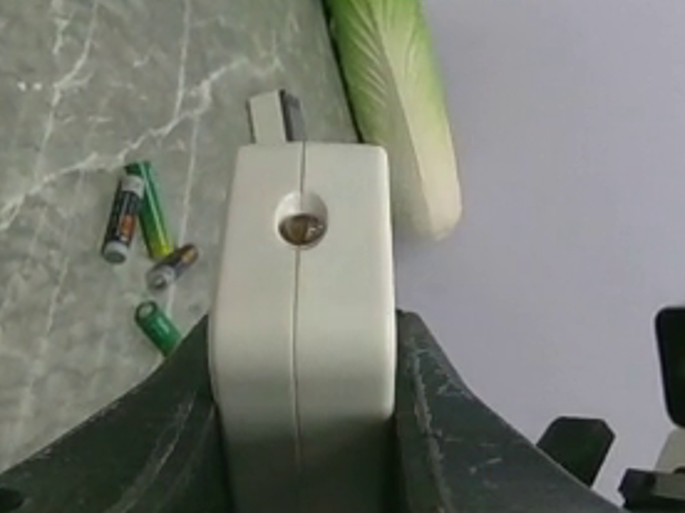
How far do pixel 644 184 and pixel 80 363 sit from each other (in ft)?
2.040

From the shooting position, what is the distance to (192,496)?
9.0 centimetres

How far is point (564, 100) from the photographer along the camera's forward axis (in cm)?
90.4

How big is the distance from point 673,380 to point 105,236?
8.98 inches

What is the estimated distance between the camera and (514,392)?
85.1 cm

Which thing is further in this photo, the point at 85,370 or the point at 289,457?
the point at 85,370

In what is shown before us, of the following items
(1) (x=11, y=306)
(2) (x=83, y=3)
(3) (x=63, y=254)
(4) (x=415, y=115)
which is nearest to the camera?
(1) (x=11, y=306)

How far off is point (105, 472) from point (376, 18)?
0.725 metres

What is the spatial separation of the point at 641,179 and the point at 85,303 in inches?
24.09

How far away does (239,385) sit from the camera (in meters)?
0.102

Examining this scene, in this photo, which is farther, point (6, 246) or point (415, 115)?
point (415, 115)

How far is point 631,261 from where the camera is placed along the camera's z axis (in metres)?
0.847

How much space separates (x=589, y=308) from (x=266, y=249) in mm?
775

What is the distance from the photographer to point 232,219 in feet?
0.364

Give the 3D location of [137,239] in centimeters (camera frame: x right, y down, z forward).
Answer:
(-9.0, -0.8, 43.1)

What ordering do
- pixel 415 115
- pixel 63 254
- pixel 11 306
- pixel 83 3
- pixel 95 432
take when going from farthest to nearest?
pixel 415 115 > pixel 83 3 > pixel 63 254 > pixel 11 306 > pixel 95 432

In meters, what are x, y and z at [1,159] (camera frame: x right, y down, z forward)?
(-0.121, -0.034, 0.345)

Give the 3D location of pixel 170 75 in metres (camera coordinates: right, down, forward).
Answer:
(-0.087, -0.092, 0.493)

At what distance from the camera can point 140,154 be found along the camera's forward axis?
0.447 m

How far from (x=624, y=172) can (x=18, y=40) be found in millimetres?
627

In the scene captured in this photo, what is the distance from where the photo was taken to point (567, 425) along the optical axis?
1.046ft

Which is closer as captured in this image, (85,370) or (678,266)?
(85,370)

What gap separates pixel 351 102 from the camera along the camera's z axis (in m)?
0.828
